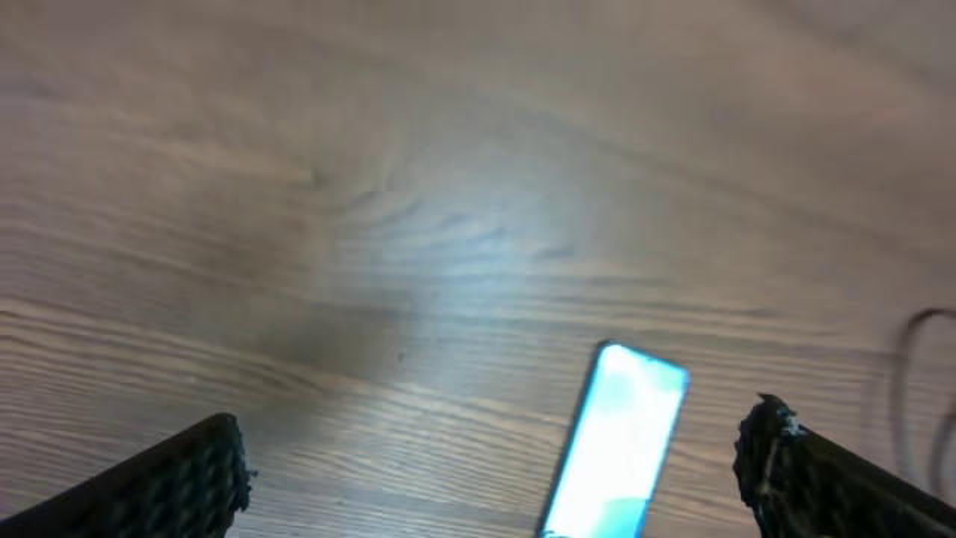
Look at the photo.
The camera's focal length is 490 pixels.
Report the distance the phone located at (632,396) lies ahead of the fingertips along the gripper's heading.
Approximately 20.9 cm

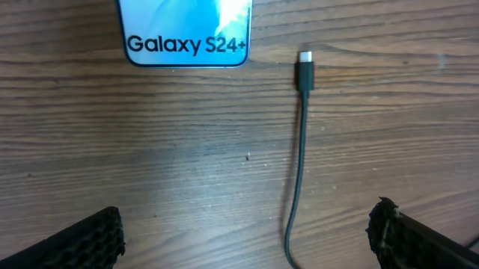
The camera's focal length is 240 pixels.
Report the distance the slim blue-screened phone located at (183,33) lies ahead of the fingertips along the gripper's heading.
Approximately 8.3 cm

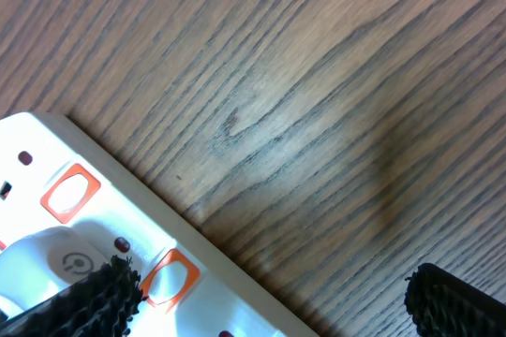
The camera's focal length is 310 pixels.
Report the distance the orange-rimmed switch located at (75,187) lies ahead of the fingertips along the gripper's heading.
Approximately 3.5 cm

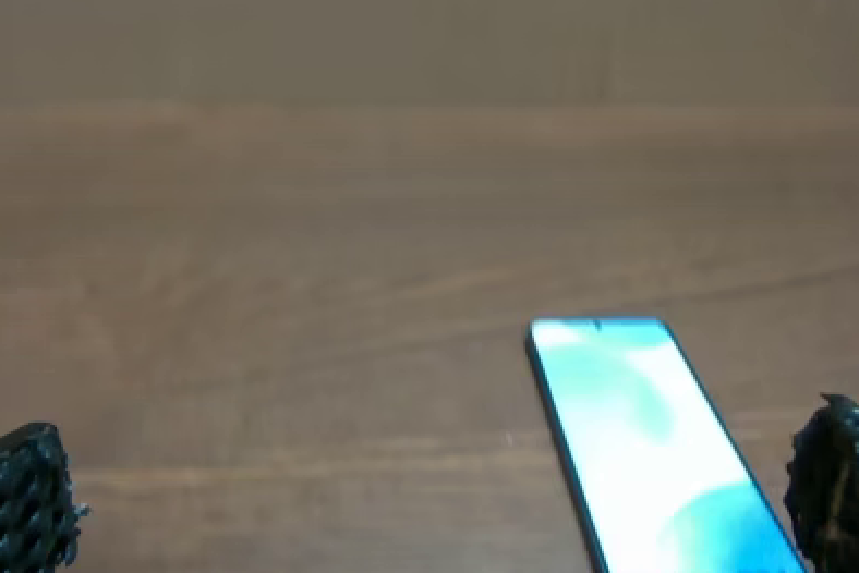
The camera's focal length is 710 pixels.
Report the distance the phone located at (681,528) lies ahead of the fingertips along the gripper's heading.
Approximately 11.7 cm

